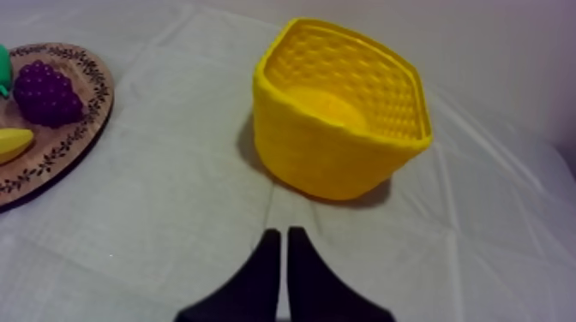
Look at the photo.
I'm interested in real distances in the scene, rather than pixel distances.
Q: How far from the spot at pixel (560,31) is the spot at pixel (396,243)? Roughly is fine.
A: Roughly 62 cm.
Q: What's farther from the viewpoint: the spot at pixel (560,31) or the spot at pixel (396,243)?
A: The spot at pixel (560,31).
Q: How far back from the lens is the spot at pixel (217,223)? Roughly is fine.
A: Roughly 29 cm.
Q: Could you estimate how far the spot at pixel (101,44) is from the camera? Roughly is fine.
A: Roughly 42 cm.
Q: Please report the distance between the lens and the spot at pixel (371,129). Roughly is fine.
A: Roughly 44 cm.
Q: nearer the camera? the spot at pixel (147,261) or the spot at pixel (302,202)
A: The spot at pixel (147,261).
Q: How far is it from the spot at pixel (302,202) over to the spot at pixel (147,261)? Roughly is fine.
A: Roughly 16 cm.
